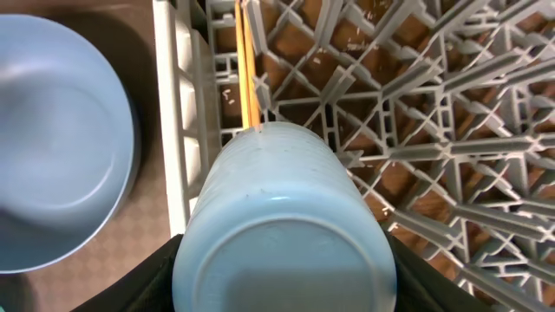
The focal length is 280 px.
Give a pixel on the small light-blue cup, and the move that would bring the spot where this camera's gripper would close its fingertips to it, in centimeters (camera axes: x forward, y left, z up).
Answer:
(286, 208), offset (-2.9, -0.3, 2.2)

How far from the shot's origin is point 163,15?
16.5cm

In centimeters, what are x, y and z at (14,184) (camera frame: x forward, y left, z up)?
(26.2, 24.5, -2.8)

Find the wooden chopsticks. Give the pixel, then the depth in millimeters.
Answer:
[247,69], 238 millimeters

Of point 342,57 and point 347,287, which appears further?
point 342,57

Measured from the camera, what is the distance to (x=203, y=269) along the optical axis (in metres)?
0.067

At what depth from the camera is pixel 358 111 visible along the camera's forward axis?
25.1 centimetres

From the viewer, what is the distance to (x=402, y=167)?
255mm

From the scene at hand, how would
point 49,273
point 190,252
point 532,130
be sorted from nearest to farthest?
point 190,252, point 532,130, point 49,273

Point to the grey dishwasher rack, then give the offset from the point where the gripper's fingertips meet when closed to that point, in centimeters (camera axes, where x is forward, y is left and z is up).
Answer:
(416,104), offset (15.7, -12.8, 8.0)

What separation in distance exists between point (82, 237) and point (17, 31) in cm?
17.7

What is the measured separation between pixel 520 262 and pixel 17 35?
460 millimetres

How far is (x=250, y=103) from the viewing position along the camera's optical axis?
0.237 m

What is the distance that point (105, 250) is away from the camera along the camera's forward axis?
26.0 centimetres

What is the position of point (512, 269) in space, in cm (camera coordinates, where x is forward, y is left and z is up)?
(23.5, -20.0, -9.7)

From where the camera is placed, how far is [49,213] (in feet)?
0.852

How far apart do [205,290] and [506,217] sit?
0.680 ft

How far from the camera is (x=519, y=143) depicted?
0.170m

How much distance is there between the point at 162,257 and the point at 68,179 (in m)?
0.247

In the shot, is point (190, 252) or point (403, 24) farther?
point (403, 24)
